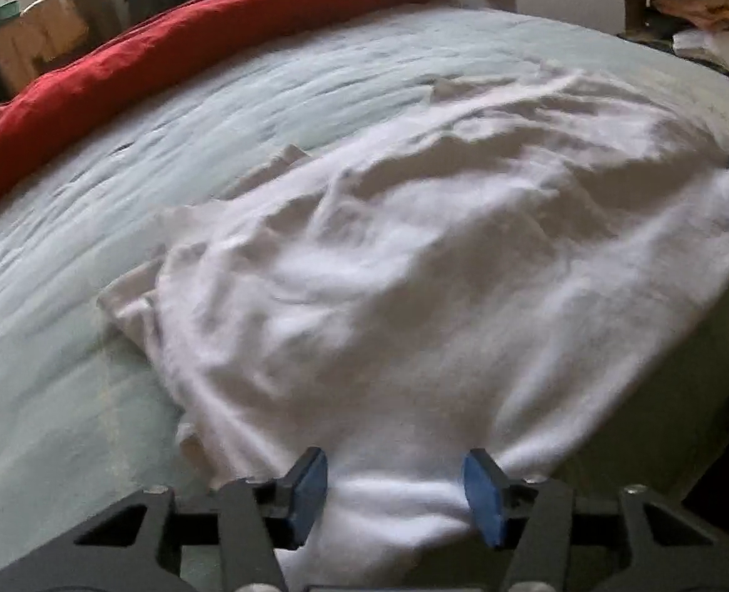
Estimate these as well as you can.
Estimate the real-world distance between the point at (540, 113) and the point at (498, 387).
=> ~23.3 centimetres
Compute the norm of the vector from the point at (672, 332) to the point at (440, 407).
=> ~11.3 centimetres
Please compute the straight-line distance between the point at (223, 383) and the point at (479, 83).
=> ~32.8 centimetres
How far into the scene is the point at (672, 332), counting from the camera?
=> ~17.4 centimetres
Say the depth of the point at (498, 387).
=> ~16.8 centimetres
What's the distance from my viewpoint to the point at (540, 113)?
=> ~30.6 centimetres
